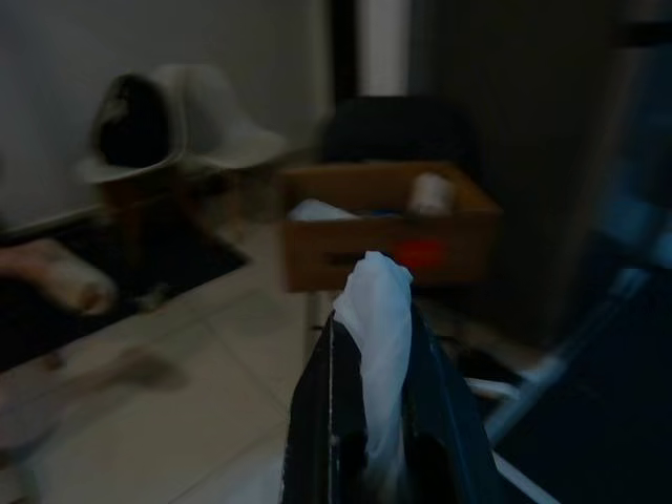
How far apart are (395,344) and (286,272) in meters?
0.834

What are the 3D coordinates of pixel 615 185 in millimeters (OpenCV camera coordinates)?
(647, -136, 987)

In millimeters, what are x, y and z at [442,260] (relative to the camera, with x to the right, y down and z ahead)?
(220, 35, 886)

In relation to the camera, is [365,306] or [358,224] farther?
[358,224]

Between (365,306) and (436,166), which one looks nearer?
(365,306)

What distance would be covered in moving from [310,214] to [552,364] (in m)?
0.772

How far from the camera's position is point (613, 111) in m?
0.878

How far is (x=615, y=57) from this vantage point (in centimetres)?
85.8

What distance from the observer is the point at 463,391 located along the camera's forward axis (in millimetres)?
72

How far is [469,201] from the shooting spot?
95.1 cm

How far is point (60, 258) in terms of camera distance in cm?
98.3

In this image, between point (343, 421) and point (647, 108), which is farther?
point (647, 108)

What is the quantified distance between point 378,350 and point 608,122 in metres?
1.023

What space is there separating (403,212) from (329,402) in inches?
40.43

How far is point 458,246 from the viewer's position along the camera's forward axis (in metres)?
0.872

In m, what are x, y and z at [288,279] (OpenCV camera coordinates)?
(-0.102, 0.075, 0.906)

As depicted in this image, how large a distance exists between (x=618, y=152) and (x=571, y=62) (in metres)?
0.221

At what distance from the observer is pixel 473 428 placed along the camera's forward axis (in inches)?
2.63

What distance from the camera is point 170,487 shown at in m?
0.944

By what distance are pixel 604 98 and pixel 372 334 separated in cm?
102.7

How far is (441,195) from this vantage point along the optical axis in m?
1.034
